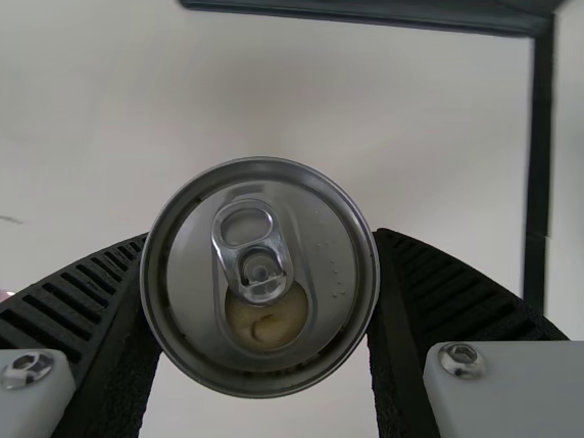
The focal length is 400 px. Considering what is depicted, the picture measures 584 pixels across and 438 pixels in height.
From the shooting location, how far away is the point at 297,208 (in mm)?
96

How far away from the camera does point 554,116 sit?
30.4 centimetres

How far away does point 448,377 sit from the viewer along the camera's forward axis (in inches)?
2.44

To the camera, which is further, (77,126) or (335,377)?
(77,126)

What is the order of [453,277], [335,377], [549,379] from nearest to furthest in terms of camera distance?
[549,379] → [453,277] → [335,377]

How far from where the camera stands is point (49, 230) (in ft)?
1.031

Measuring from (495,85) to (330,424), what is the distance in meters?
0.286

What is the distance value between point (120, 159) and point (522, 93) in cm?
31.9

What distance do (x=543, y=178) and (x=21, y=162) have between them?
40.9 centimetres

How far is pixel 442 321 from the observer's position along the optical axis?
0.079 metres

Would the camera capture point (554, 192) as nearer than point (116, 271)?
No

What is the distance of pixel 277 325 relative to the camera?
0.090 m

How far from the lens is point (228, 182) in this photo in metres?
0.097

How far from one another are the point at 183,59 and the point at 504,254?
0.293 meters

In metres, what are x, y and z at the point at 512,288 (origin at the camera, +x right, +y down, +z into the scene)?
(0.163, 0.051, 0.292)

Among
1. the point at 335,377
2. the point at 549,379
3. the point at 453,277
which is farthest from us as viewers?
the point at 335,377

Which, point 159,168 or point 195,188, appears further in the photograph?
point 159,168

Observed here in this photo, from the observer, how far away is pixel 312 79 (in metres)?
0.316

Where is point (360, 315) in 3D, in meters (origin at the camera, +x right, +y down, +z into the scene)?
(0.016, 0.022, 0.091)

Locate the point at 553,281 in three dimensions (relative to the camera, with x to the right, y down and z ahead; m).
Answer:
(0.194, 0.046, 0.291)

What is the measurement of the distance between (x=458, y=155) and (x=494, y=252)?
0.078 meters

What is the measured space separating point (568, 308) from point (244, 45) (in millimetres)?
319

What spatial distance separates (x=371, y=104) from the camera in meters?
0.312
